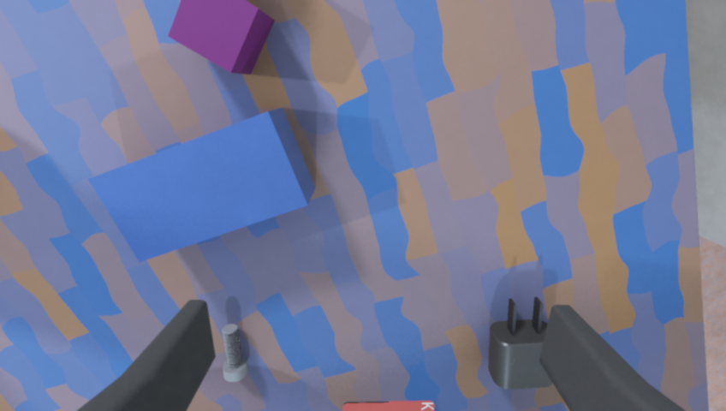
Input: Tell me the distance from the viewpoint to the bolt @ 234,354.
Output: 0.187 meters
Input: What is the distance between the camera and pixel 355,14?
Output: 0.144 meters
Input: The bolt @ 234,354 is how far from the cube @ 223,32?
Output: 0.154 meters
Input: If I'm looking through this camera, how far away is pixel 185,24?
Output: 0.124 meters
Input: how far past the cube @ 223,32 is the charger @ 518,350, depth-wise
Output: 0.048 meters
